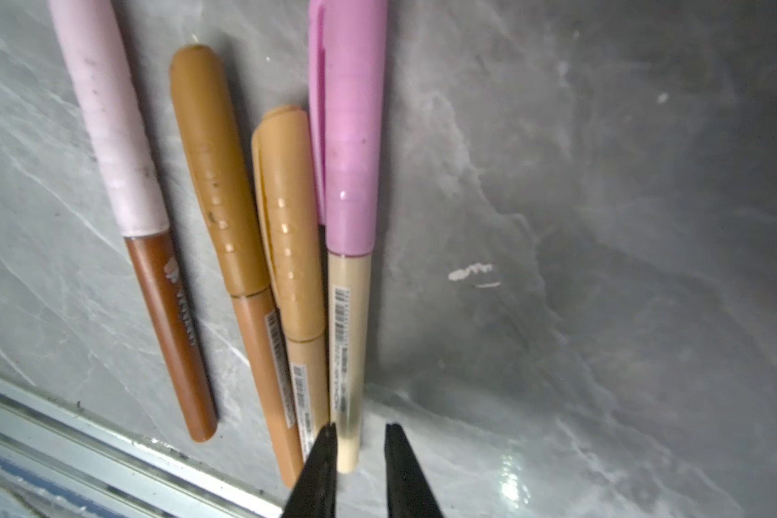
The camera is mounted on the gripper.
<question>Should the gripper move down or up in the image to line up with the beige pen at pixel <282, 138>?</question>
<answer>Up</answer>
<question>Would advancing the gripper 3.4 centimetres along its pointing direction leave the fingertips short of the point level with the pink cap at pixel <349, 23>? Return a boolean.</question>
<answer>False</answer>
<question>Relative to where the pink cap at pixel <349, 23> is in the frame, is the beige pen at pixel <282, 138> up or down?</question>
<answer>Down</answer>
<question>Is the beige pen at pixel <282, 138> currently to the right of your hand? Return a boolean.</question>
<answer>False</answer>
